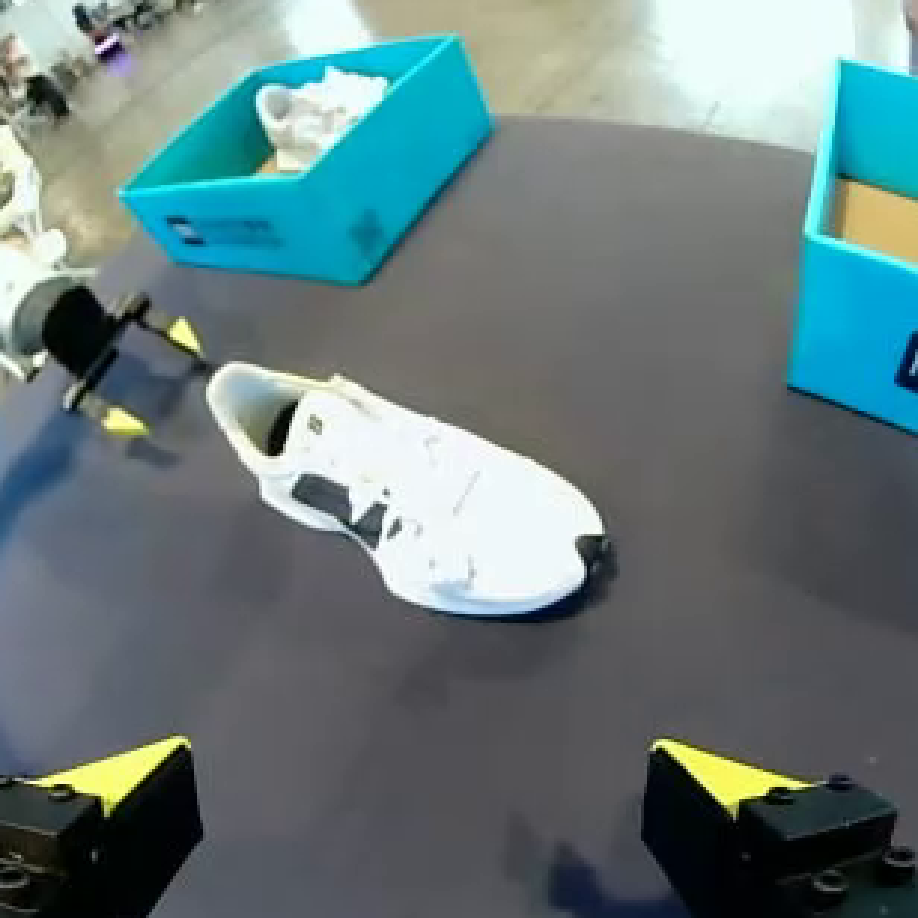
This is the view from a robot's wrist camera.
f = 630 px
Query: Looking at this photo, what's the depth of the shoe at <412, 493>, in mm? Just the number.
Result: 379
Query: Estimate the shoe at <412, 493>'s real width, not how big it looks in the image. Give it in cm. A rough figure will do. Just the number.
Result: 10
